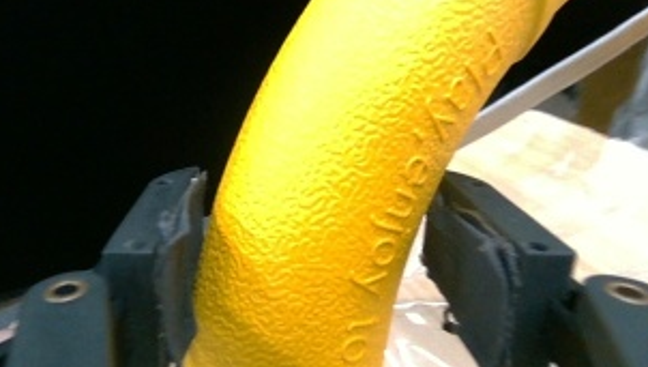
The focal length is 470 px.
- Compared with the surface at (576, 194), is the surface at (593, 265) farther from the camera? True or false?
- false
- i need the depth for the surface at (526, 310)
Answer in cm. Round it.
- 8 centimeters from the camera.
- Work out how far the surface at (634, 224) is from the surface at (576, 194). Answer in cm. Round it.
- I'd say 5 centimeters.
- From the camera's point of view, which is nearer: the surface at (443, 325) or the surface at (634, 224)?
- Looks like the surface at (443, 325).
